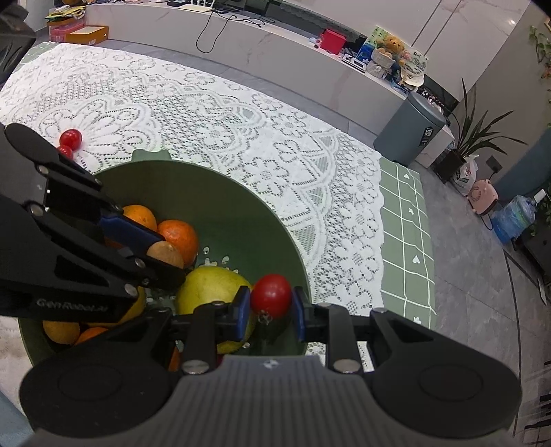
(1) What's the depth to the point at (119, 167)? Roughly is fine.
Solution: Along the camera's viewing axis, the point at (119, 167) is 17 cm out.
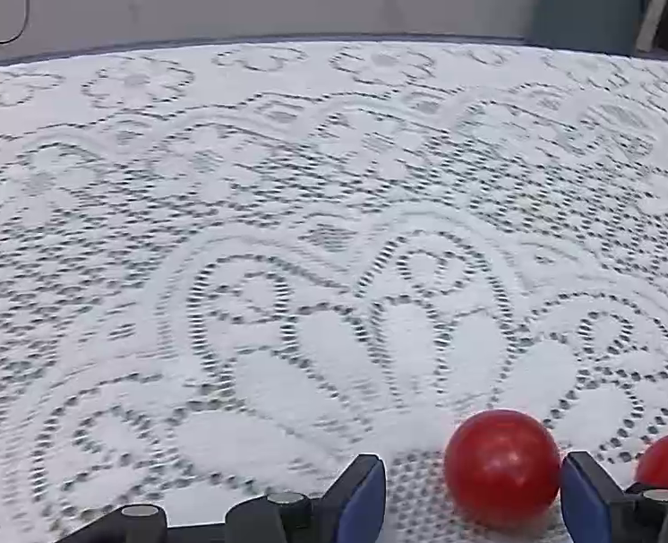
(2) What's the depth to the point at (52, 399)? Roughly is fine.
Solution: Along the camera's viewing axis, the point at (52, 399) is 19 cm out.
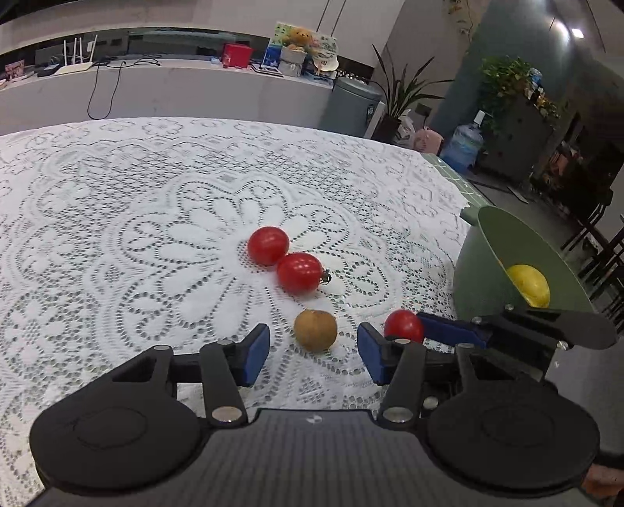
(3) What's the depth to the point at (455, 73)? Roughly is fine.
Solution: Along the camera's viewing axis, the point at (455, 73) is 181 cm out.
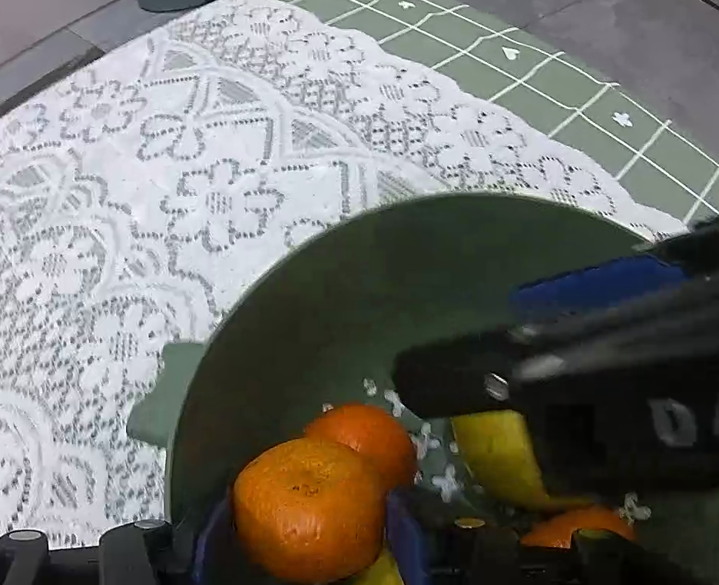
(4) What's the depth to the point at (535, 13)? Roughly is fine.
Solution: Along the camera's viewing axis, the point at (535, 13) is 128 cm out.
